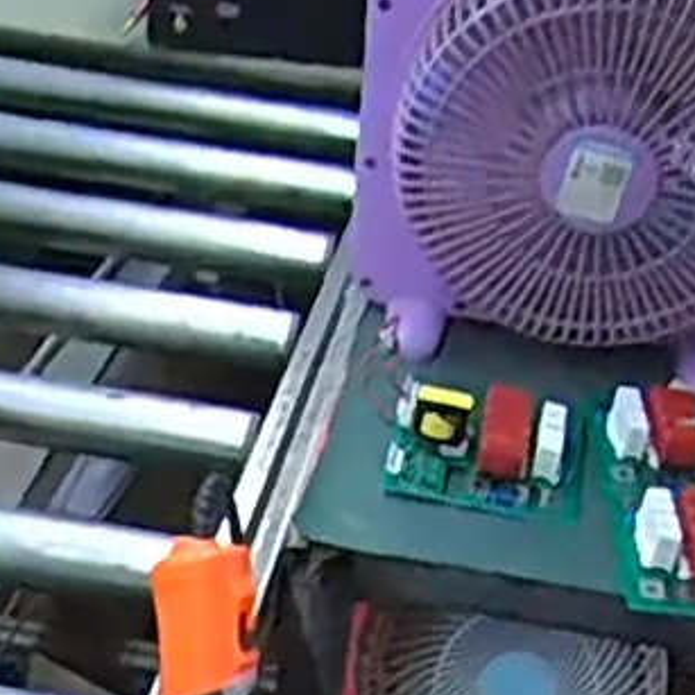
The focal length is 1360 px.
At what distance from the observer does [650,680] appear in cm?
91.2

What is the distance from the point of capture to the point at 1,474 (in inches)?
52.25

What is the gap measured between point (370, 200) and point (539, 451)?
0.22 meters

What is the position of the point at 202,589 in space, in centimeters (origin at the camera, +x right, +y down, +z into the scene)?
(-6.3, 10.5, 58.7)

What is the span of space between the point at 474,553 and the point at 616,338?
21.2cm

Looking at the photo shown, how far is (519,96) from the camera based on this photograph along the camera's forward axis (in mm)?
822

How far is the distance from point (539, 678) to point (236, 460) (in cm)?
25.4

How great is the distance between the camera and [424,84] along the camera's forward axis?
0.83m

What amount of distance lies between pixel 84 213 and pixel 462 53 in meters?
0.55

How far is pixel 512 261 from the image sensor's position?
0.88 metres

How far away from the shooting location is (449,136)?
0.83 metres

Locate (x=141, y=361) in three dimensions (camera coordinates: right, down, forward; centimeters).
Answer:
(-16.6, 1.2, 111.0)

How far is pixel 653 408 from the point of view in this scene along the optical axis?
2.824 ft

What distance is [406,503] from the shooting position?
788mm

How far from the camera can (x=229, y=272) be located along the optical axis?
1261 millimetres

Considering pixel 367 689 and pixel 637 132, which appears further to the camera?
pixel 367 689

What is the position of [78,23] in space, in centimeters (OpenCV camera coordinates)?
(-29.8, -35.5, 156.6)

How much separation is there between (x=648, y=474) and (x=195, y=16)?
780 millimetres

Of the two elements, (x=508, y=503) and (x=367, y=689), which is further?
(x=367, y=689)

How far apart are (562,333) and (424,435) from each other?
131 mm
